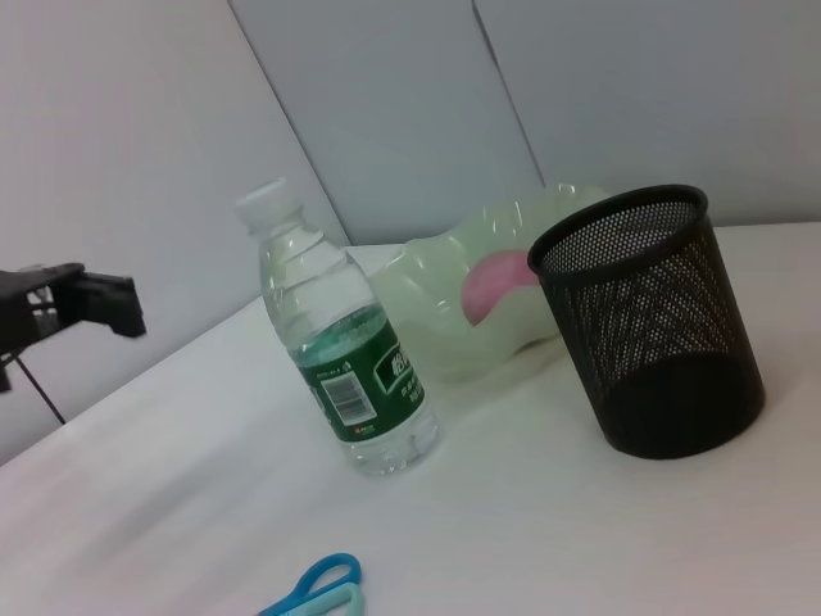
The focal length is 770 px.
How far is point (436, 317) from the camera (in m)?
0.619
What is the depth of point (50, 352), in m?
0.847
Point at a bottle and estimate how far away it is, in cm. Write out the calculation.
Position in the image: (344, 353)
Edges: (257, 190), (410, 465)
Size in the image = sqrt((410 - 257)^2 + (465 - 190)^2) = 315 px
True size: about 17.8 cm
Distance = focal length * true size / size in the image = 770 * 17.8 / 315 = 43.5 cm
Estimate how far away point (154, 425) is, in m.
0.707
